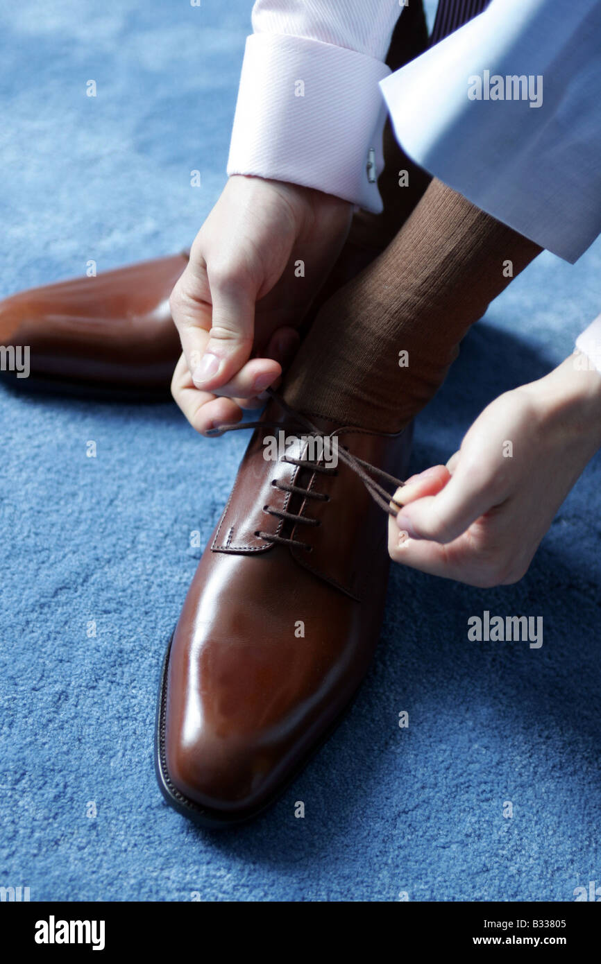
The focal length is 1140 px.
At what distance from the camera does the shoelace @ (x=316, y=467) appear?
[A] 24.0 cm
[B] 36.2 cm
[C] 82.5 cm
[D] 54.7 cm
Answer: D
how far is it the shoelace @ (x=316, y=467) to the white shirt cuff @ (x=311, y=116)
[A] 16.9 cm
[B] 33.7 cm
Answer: A
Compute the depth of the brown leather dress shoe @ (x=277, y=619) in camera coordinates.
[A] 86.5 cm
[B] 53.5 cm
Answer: B
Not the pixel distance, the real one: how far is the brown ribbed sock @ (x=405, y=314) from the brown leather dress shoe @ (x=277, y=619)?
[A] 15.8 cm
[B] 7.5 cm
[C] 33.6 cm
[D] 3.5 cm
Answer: A
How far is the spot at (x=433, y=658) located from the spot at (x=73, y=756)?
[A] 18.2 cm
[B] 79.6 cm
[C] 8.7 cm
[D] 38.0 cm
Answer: A
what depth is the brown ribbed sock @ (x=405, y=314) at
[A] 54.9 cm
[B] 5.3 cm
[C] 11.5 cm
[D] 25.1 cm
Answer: A
